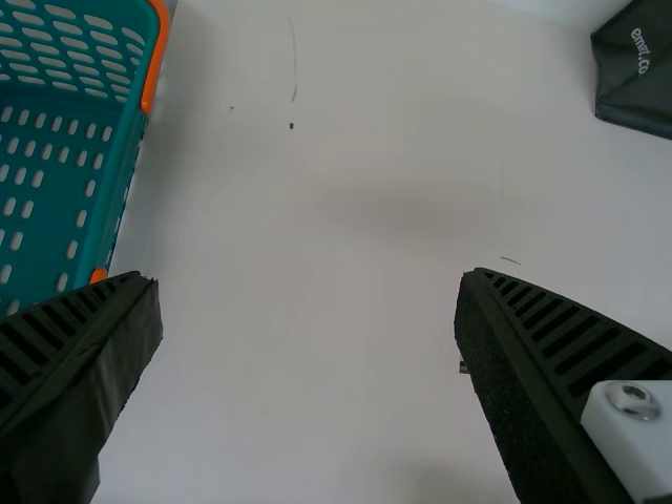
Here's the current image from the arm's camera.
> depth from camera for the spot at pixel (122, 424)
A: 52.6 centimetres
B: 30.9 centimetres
B: 30.9 centimetres
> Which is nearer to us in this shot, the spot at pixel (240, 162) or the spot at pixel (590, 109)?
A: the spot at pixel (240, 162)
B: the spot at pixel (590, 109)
A: the spot at pixel (240, 162)
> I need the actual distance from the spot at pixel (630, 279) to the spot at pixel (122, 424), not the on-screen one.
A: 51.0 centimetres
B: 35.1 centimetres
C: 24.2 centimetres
A: 51.0 centimetres
